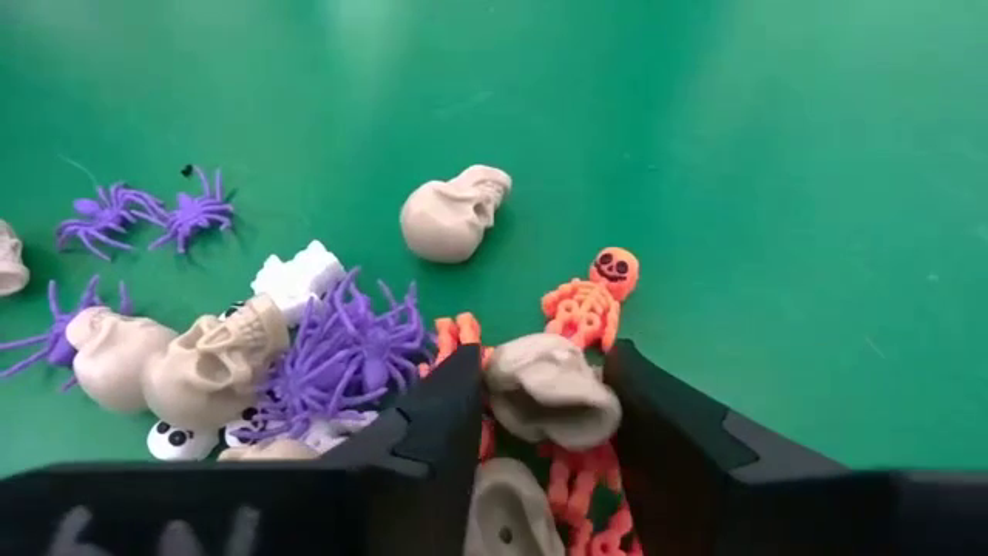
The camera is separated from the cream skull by 95 mm.
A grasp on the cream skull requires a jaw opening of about 27 mm.
